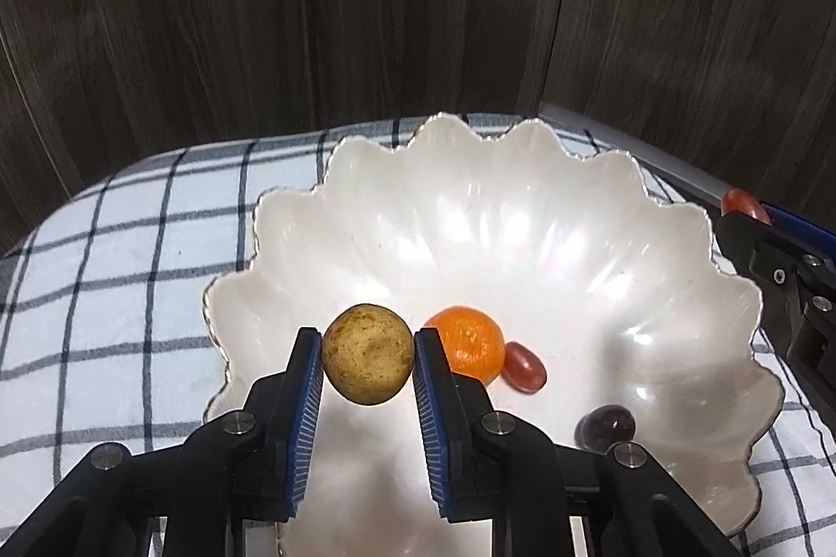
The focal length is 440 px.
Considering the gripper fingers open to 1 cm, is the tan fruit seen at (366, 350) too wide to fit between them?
Yes.
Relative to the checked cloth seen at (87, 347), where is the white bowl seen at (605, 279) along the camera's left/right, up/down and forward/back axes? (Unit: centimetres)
Right: 32.8 cm, up: 4.1 cm, forward: 2.5 cm.
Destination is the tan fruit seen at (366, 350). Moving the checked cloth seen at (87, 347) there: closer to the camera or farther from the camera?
Closer.
